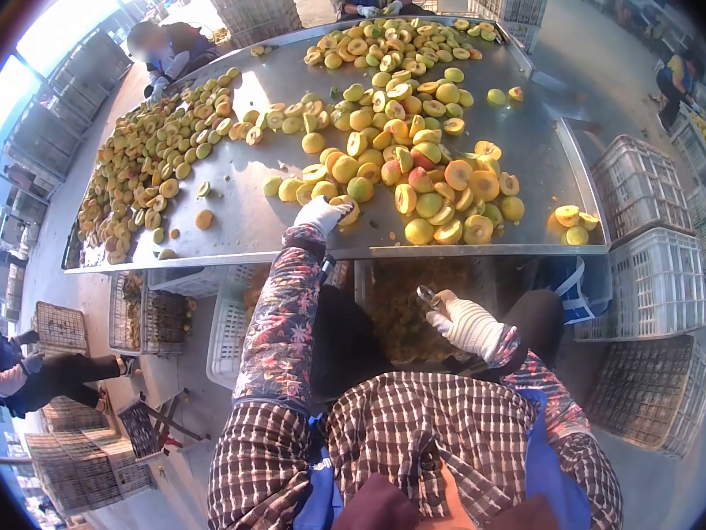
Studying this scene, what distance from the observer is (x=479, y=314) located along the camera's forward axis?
1.256 feet

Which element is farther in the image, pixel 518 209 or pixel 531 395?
pixel 518 209

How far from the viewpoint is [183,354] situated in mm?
1015

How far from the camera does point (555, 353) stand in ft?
1.27

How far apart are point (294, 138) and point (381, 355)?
0.64m

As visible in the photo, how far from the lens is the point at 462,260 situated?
0.85 meters

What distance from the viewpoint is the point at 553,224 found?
516 millimetres

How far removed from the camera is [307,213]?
0.49 meters

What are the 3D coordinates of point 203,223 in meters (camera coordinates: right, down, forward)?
(-0.420, -0.119, 0.674)

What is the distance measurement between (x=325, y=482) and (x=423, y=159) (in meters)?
0.57

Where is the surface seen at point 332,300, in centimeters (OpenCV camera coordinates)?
(-4.6, 7.8, 60.0)

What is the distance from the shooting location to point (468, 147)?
58.8 centimetres

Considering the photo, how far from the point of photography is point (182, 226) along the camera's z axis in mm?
713

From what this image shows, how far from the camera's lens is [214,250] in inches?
25.80

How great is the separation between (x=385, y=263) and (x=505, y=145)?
0.54 metres

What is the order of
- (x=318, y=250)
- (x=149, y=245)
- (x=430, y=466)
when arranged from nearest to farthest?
(x=430, y=466)
(x=318, y=250)
(x=149, y=245)

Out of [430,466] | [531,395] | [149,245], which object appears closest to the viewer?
[430,466]

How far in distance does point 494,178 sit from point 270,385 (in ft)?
1.87

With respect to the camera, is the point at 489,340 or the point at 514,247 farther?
the point at 514,247

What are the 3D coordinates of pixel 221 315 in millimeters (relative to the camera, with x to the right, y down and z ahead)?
(-415, 156, 771)

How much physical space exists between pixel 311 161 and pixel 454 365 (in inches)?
23.96

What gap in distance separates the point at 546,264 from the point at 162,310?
1488 mm

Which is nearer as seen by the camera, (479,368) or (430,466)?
(430,466)
